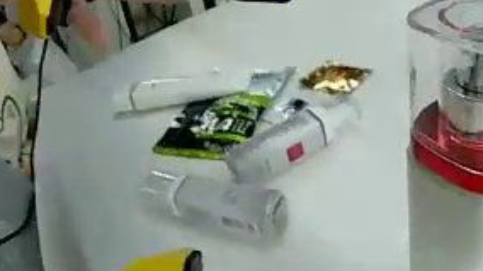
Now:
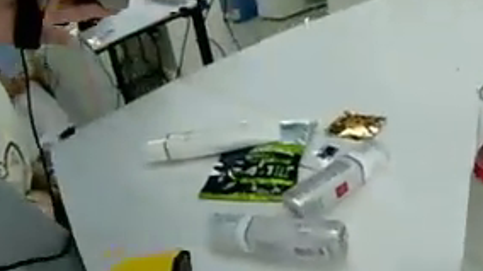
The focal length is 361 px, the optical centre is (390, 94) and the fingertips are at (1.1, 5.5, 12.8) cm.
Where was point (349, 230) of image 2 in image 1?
[290, 201]
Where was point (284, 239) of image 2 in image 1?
[213, 206]
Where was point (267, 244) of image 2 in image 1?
[196, 210]
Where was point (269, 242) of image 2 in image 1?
[197, 208]
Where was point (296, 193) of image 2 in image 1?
[241, 152]
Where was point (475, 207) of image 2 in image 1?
[417, 200]
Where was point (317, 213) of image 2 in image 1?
[259, 179]
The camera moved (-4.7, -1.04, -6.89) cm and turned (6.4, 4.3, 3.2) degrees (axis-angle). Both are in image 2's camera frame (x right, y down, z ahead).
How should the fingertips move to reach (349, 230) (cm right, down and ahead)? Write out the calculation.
Match in image 1: (290, 201)
Lens distortion: small
Without the rotation = (290, 201) rotated by (-6.4, -4.3, -3.2) degrees = (263, 256)
Disparity in x = 263 - 349 = -86 px
Pixels from centre = 263 - 390 = -127 px
Depth = (focal length · move right - pixels from centre · move ahead) / disparity = (361 · (-4.7) - (-127) · (-6.89)) / (-86) = (-1696.7 - 875.03) / (-86) = -2571.73 / (-86) = 29.9 cm
Right of the camera ≈ -3.6 cm
Down from the camera ≈ 12.0 cm
Offset = (right, down, depth) - fingertips = (-3.6, 12.0, 29.9) - (1.1, 5.5, 12.8) = (-4.7, 6.5, 17.1) cm
Between the fingers? no
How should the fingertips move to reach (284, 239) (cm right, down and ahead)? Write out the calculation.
Match in image 1: (213, 206)
Lens distortion: too large to triangulate
Depth by eye ≈ 26.8 cm
Right of the camera ≈ -8.6 cm
Down from the camera ≈ 11.8 cm
Offset = (right, down, depth) - fingertips = (-8.6, 11.8, 26.8) - (1.1, 5.5, 12.8) = (-9.7, 6.3, 14.0) cm
Between the fingers? no
